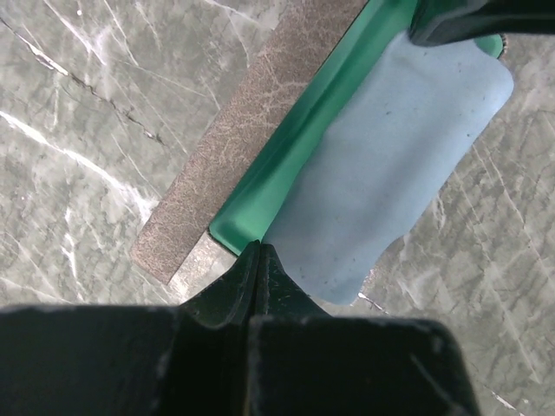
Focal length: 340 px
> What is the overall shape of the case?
Long and rectangular
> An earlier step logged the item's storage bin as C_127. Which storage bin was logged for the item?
C_127
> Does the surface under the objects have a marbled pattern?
Yes, it does
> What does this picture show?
An open case with a green inside and a light blue cloth in it sits on a grey marbled surface, with dark gripper parts at the edges of the view.
> Estimate depth: the light blue soft cloth at (x=390, y=165). Give it in mm.
158 millimetres, roughly.
